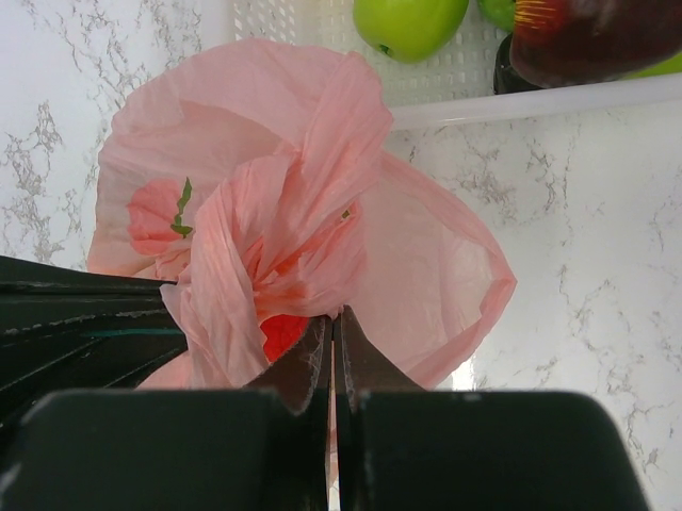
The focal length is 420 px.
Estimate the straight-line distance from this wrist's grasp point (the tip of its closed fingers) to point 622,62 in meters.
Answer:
0.196

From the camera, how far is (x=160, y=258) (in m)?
0.245

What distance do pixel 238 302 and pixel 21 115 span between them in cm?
43.9

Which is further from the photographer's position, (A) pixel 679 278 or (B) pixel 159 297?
(A) pixel 679 278

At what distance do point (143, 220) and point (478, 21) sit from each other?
0.291 m

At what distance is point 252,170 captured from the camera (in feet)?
0.413

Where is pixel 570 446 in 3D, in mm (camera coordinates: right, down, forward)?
(17, 14, 31)

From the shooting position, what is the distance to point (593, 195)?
31.1 centimetres

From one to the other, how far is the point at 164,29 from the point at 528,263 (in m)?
0.383

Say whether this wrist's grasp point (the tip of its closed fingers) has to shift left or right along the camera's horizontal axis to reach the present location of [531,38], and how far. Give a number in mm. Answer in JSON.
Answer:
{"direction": "right", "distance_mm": 103}

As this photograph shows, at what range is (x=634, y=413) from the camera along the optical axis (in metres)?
0.300

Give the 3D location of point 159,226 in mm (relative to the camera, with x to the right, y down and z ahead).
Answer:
(-105, -18, 243)

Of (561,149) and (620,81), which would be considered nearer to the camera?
(620,81)

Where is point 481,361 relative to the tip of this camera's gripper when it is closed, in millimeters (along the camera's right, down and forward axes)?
(112, 61, 172)

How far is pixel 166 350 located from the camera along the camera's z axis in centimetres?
13.8

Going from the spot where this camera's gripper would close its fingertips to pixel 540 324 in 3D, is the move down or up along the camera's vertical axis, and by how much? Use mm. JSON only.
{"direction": "down", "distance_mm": 31}

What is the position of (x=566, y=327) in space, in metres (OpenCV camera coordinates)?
(0.171, 0.053, 0.311)

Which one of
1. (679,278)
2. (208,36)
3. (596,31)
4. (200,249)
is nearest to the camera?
(200,249)

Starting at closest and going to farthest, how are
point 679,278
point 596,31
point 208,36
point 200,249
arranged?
1. point 200,249
2. point 596,31
3. point 679,278
4. point 208,36

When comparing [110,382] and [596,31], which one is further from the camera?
[596,31]

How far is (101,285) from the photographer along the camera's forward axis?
0.411ft

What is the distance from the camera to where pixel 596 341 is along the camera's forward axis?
306mm

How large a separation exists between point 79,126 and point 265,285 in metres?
0.380

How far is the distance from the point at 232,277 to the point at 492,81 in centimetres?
29.1

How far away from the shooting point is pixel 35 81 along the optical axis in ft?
1.348

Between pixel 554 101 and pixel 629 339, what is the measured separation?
192 millimetres

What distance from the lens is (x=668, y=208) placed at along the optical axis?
301mm
